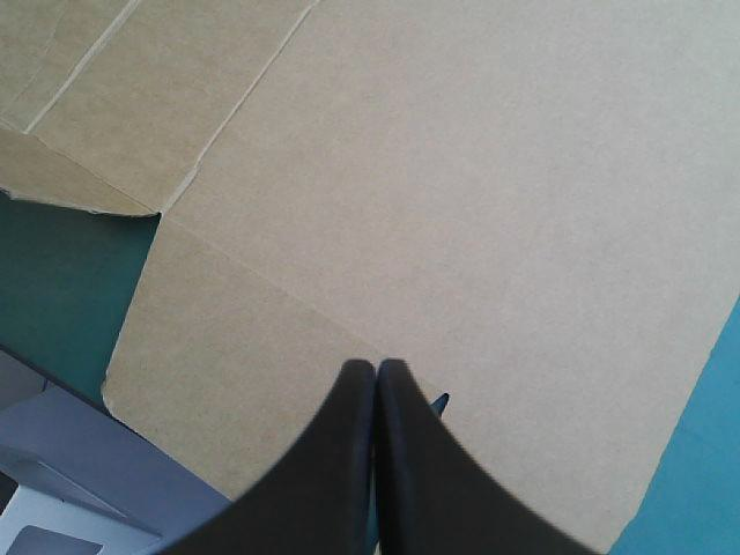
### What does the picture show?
A flat, creased piece of brown cardboard lies on a blue-green surface, with dark gripper fingers at the bottom and part of a grey-purple object in the lower left corner.

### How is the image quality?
The cardboard is evenly lit and fairly sharp, while the dark gripper fingers look blurry.

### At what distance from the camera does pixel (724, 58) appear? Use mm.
323 millimetres

